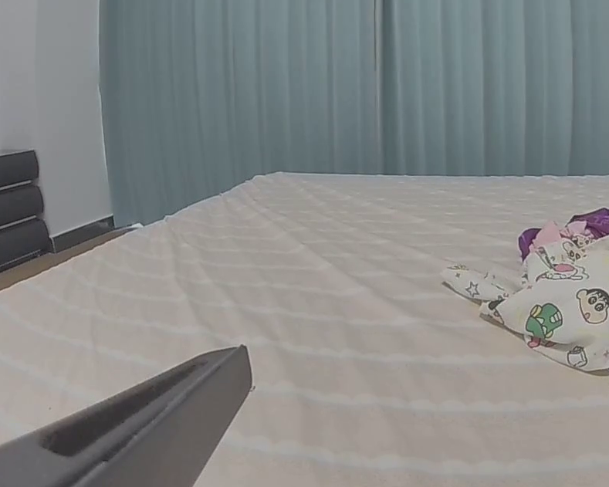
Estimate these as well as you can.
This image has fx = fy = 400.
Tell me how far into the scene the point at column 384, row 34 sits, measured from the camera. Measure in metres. 1.63
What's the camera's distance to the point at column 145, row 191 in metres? 2.39
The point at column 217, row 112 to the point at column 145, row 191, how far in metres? 0.69
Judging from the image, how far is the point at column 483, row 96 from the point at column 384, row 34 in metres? 0.54
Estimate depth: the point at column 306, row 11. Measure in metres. 1.72
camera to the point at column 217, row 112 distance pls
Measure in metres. 2.06
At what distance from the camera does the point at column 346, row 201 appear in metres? 1.16
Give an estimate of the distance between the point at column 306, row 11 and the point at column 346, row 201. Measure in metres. 1.13
